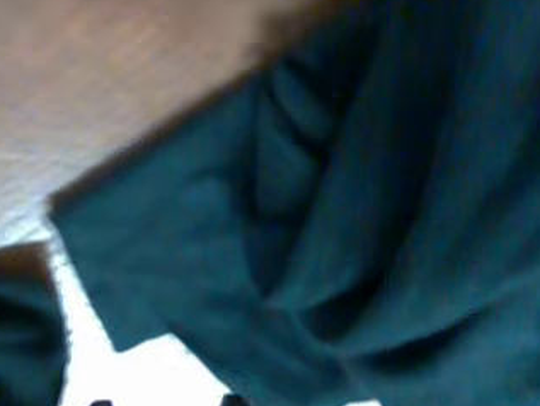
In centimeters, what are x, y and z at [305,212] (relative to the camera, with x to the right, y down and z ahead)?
(1.0, 0.3, 18.0)

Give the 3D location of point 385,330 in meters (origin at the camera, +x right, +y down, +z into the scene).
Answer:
(0.033, 0.038, 0.170)

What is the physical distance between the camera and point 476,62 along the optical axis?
15.3 centimetres

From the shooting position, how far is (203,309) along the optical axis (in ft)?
0.616

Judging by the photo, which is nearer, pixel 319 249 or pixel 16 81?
pixel 16 81

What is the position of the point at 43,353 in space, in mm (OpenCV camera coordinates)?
(-79, 53, 180)

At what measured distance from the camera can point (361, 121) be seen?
0.558 ft

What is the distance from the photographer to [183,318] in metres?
0.188

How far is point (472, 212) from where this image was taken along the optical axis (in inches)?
6.12

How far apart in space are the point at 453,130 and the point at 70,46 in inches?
4.21

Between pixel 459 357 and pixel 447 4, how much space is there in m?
0.099

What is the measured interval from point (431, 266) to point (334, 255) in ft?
0.095

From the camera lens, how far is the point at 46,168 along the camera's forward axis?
0.163 meters

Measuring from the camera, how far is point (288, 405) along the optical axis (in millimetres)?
202

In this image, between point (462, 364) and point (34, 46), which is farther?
point (462, 364)

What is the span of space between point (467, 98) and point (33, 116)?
0.120m

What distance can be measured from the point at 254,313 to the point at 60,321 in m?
0.067

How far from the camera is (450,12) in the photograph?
157 mm

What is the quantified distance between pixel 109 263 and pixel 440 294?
10.0 cm

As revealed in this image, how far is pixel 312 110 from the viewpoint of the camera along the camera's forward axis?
0.172m
